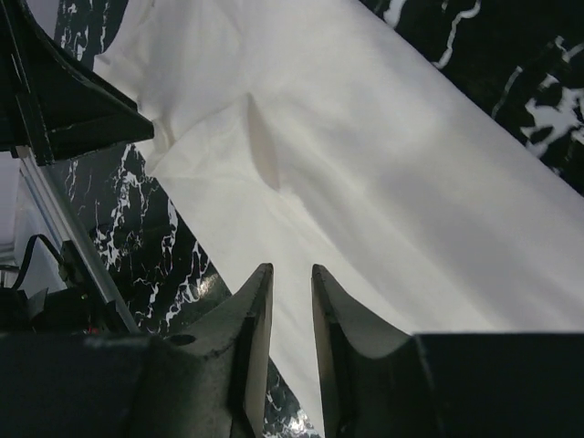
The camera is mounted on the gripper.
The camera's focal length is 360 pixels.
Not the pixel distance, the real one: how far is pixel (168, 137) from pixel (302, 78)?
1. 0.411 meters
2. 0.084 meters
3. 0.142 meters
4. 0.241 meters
3.
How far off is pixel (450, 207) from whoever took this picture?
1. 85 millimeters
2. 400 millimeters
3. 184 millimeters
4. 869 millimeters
3.
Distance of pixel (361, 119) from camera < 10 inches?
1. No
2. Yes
2.
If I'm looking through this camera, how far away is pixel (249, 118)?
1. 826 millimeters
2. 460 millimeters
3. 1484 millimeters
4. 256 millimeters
4.
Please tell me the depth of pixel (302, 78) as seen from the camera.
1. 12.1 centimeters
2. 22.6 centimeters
2.
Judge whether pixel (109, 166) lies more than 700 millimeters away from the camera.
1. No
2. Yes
1.
